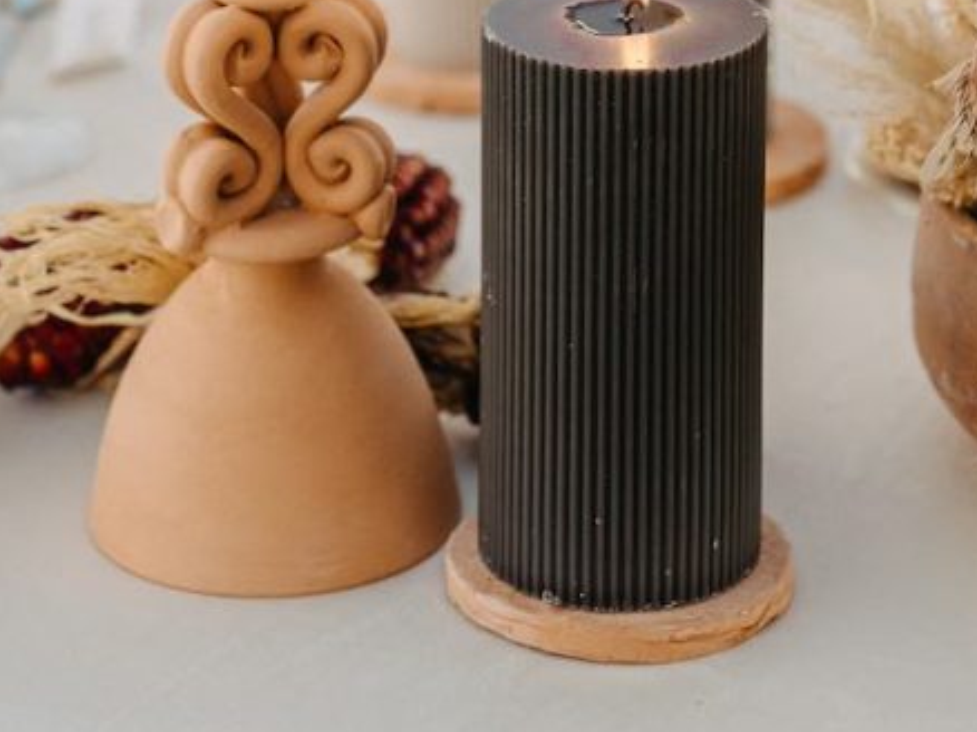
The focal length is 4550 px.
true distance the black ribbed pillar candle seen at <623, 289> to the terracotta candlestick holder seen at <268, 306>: 10.9 cm
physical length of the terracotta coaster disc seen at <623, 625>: 8.4 cm
